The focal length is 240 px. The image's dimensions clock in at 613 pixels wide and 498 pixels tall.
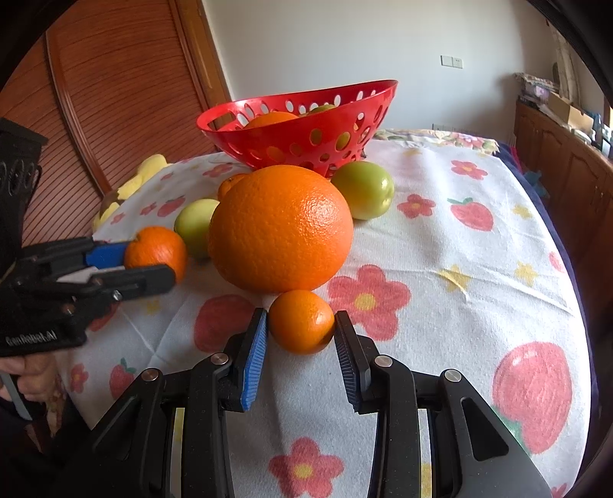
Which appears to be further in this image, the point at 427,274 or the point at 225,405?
the point at 427,274

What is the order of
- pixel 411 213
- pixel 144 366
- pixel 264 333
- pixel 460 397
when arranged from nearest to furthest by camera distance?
pixel 460 397
pixel 264 333
pixel 144 366
pixel 411 213

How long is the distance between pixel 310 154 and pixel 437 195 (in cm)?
13.1

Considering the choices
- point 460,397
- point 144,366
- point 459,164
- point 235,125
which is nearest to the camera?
point 460,397

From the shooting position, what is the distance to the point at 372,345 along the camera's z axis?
89 millimetres

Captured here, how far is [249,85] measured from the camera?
5.551 ft

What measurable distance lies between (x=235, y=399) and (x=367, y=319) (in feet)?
0.307

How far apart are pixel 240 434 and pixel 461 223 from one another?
0.742ft

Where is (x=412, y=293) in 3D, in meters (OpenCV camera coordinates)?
(0.072, 0.026, 0.139)

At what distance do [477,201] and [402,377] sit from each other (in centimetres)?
21.5

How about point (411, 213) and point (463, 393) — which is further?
point (411, 213)

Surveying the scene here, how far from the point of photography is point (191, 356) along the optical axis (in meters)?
0.135

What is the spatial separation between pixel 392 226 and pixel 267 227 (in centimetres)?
12.1

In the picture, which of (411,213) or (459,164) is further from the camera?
(459,164)

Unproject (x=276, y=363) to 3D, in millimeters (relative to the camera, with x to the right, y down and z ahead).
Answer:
(-14, 63, 125)

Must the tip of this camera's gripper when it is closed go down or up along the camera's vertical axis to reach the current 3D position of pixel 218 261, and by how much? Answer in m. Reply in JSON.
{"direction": "up", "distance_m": 0.032}

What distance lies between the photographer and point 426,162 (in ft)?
0.824

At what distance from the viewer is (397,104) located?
1.463m

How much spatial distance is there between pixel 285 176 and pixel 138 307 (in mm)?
176

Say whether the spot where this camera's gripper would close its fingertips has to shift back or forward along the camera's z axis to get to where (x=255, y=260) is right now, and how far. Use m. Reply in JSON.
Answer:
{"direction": "back", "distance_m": 0.018}

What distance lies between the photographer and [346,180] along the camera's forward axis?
0.177 metres

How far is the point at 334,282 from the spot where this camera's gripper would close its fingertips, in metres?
0.040

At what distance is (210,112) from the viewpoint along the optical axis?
261 mm

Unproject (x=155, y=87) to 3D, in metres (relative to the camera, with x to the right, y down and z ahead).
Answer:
(-0.641, -0.733, 0.702)

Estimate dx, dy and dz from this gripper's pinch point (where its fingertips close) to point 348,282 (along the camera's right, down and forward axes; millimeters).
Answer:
(31, -17, 27)

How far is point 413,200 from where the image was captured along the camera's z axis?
0.666ft

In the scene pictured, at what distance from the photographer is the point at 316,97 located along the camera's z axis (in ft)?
1.051
